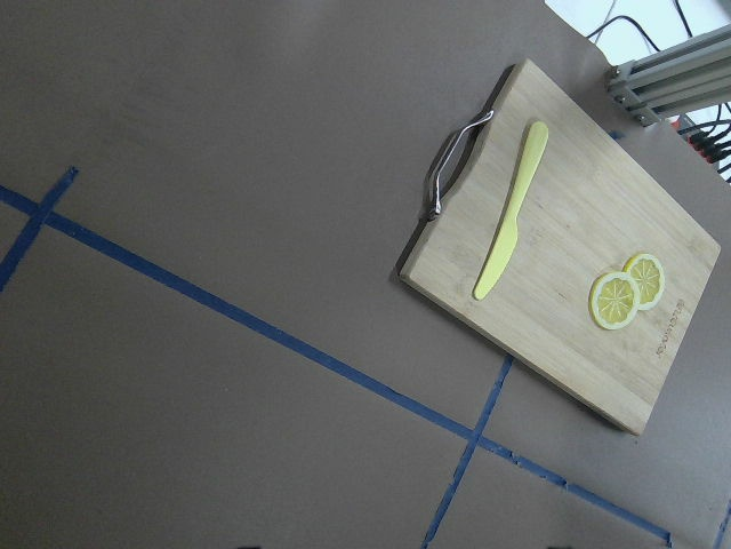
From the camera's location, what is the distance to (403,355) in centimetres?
46.3

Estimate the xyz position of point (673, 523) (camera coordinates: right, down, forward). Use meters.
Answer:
(0.352, 0.281, 0.605)

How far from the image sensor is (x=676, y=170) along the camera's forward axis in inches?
23.22

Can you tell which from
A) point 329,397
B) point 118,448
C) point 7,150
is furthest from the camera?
point 329,397

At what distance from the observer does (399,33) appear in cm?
45.3

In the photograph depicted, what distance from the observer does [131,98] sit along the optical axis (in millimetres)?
374

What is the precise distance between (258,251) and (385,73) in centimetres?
18.5

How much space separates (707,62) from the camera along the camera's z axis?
0.46 meters

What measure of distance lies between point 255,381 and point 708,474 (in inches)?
21.97

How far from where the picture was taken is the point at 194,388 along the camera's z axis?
0.40 metres

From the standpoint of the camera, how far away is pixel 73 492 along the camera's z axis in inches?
14.42

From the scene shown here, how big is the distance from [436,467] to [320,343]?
0.16 metres

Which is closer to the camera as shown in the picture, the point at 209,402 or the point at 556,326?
the point at 209,402

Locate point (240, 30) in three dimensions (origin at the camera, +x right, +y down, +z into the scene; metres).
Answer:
(-0.095, -0.187, 0.402)

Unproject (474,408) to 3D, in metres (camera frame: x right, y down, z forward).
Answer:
(0.101, 0.122, 0.494)

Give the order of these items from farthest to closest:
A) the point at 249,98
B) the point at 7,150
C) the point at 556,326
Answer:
the point at 556,326
the point at 249,98
the point at 7,150

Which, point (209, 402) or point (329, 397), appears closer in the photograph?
point (209, 402)

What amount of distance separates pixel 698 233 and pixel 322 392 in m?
0.46

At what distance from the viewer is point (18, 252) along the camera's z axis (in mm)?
350

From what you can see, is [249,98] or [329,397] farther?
[329,397]

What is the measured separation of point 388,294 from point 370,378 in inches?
2.86

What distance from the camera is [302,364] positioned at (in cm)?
42.8

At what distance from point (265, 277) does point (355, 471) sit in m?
0.18
